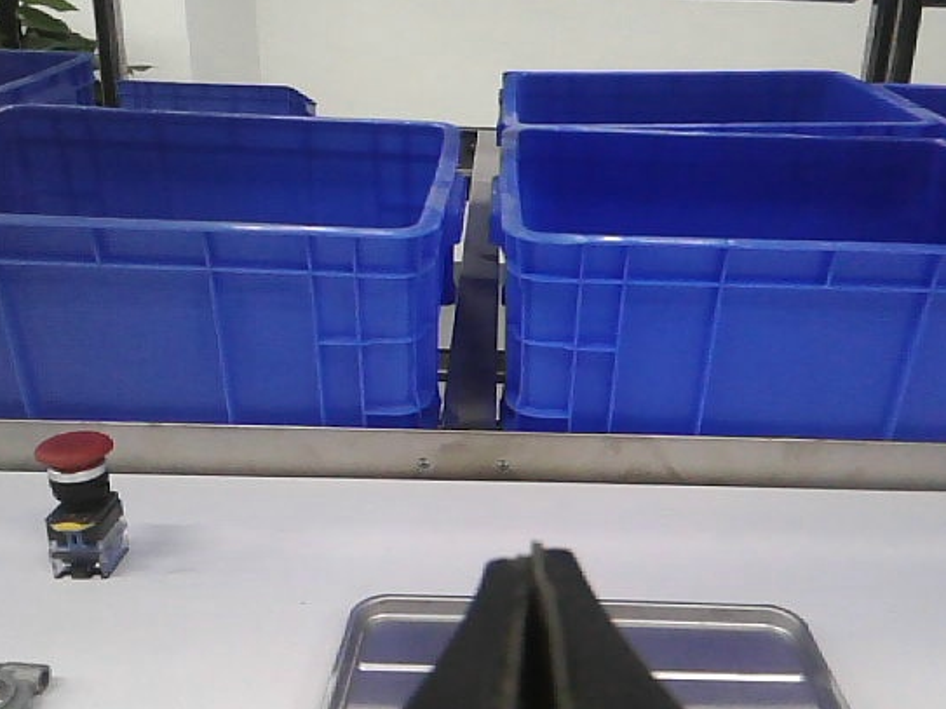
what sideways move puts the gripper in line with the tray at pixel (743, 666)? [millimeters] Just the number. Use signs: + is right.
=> +107
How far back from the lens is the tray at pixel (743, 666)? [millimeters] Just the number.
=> 426
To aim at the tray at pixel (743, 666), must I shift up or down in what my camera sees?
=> down
